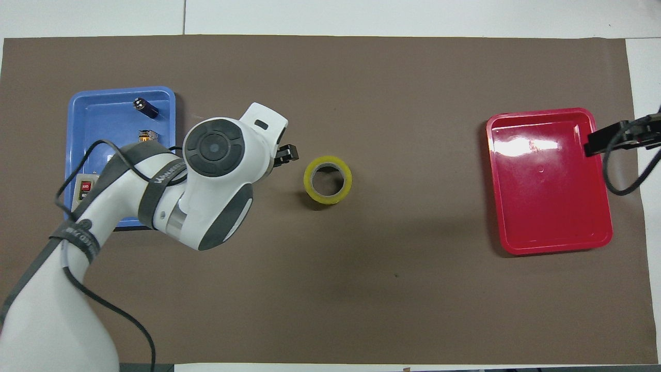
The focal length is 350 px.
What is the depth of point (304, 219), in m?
0.849
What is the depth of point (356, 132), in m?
0.871
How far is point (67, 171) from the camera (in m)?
0.832
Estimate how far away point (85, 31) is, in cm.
90.8
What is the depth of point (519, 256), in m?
0.831
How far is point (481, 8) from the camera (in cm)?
91.2
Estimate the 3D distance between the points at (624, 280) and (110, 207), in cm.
106.1
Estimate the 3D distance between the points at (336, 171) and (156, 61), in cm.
53.2
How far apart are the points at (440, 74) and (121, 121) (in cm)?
80.4
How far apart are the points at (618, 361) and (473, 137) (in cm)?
61.0
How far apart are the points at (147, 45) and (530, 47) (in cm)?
96.5
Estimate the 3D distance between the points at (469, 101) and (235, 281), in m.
0.720
